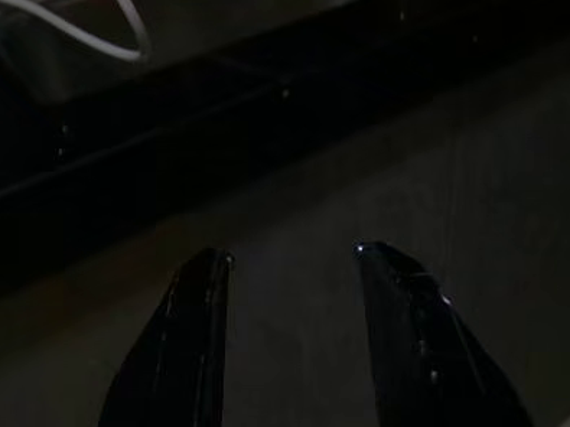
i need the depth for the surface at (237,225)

34.5 cm

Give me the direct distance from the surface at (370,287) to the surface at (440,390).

3.1 cm

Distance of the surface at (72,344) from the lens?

31.9 cm

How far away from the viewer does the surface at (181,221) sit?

31.8 cm

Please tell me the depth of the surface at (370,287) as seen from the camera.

10.2 cm

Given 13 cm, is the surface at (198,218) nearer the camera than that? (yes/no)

no

